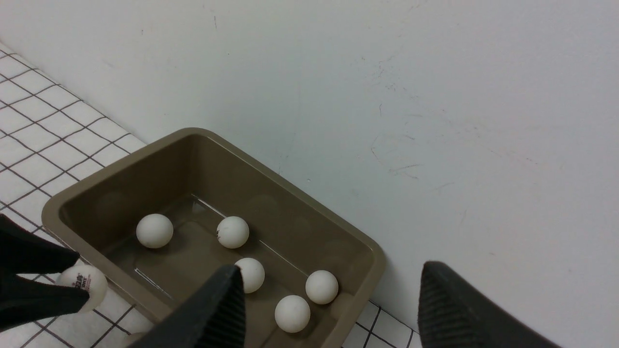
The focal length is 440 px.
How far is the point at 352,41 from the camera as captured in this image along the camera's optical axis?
1.402ft

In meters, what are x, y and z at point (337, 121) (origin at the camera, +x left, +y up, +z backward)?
(-0.021, 0.067, -0.479)

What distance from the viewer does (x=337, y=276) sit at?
54.6 centimetres

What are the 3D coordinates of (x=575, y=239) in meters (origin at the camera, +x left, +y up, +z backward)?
(-0.242, -0.054, -0.416)

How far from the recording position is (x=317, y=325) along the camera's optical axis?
518mm

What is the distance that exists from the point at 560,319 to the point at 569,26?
0.979ft

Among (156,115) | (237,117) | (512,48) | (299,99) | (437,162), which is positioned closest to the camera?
(512,48)

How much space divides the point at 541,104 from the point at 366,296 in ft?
0.819

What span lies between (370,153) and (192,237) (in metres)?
0.250

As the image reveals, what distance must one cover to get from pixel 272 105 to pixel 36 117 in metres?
0.350

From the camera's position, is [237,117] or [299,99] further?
[237,117]

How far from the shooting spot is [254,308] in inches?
20.12

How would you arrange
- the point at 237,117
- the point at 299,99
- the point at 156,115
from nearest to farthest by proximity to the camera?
the point at 299,99 < the point at 237,117 < the point at 156,115

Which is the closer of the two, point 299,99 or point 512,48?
point 512,48

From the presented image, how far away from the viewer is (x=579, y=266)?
0.427 m

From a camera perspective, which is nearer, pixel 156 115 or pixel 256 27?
pixel 256 27

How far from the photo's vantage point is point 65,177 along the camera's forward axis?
0.556 meters

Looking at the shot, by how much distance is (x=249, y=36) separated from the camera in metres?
0.481

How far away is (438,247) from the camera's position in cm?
49.4

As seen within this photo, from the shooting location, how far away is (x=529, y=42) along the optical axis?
1.170ft

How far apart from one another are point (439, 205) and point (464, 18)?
19.0 centimetres

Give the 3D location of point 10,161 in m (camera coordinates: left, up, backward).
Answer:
(0.382, 0.026, -0.545)

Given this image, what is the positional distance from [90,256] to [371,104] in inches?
11.88
